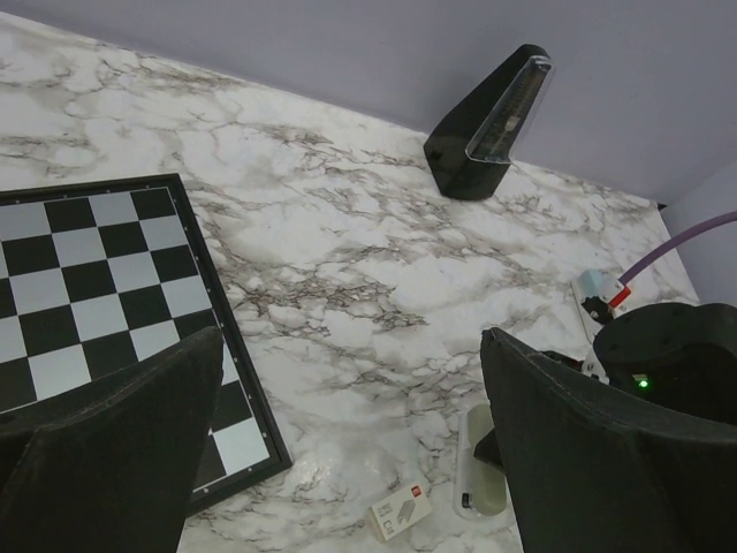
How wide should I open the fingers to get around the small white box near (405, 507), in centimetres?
~3.0 cm.

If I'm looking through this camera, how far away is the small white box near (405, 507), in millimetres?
~404 mm.

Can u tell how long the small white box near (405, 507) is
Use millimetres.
~57 mm.

